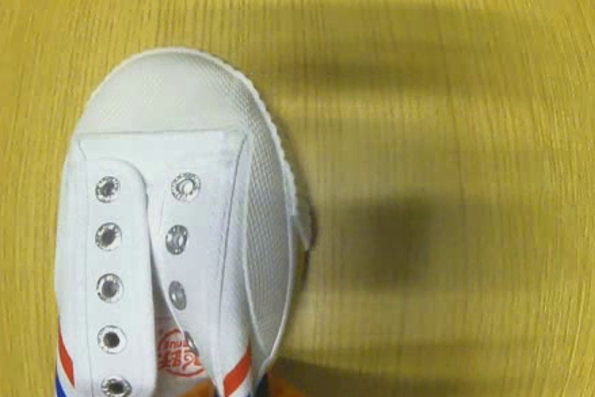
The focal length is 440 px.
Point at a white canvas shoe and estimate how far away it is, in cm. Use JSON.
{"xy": [183, 229], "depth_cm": 13.1}
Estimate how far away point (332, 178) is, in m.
0.175
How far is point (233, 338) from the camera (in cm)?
12.6
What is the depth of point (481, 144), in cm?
16.4
